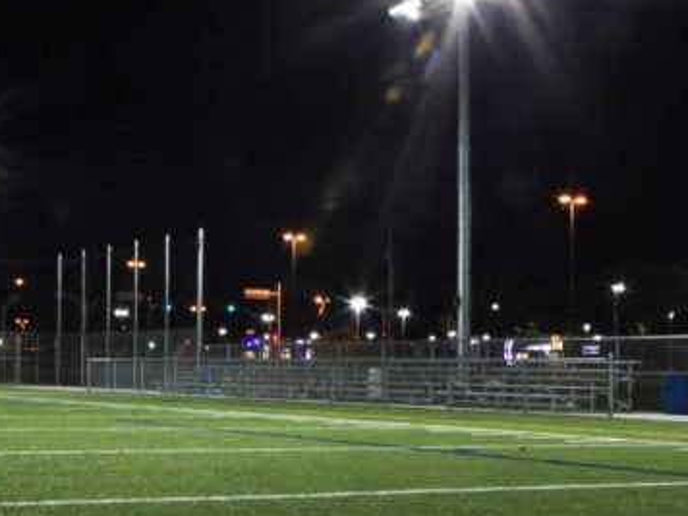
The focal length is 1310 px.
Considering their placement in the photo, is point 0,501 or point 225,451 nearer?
point 0,501

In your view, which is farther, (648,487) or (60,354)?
(60,354)

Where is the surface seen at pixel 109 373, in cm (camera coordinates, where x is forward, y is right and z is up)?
(3956, -715, -353)

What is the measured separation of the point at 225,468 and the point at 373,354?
884 inches

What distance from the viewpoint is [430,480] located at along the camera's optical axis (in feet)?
29.4

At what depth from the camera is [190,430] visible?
15375mm

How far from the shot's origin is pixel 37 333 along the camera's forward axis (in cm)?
4479

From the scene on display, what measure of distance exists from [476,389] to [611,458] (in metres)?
14.1

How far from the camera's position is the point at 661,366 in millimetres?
26072

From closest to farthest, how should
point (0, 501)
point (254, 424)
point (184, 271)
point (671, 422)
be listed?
point (0, 501), point (254, 424), point (671, 422), point (184, 271)

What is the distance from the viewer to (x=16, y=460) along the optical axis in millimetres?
10099

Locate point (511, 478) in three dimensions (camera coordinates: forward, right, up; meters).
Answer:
(9.28, 1.17, -1.55)

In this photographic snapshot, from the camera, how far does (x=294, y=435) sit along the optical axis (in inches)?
566

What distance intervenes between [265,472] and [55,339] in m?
35.7

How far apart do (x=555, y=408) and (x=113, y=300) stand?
23208 mm

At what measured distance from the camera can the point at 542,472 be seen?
979 cm

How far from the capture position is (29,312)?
2006 inches

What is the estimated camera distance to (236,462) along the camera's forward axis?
1028 cm

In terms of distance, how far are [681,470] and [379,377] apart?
61.0 ft

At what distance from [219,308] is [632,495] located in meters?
61.3

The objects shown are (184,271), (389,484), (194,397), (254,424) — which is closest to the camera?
(389,484)

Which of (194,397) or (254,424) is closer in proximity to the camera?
(254,424)

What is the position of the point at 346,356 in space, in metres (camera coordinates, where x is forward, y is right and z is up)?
(32.04, 0.06, -2.41)
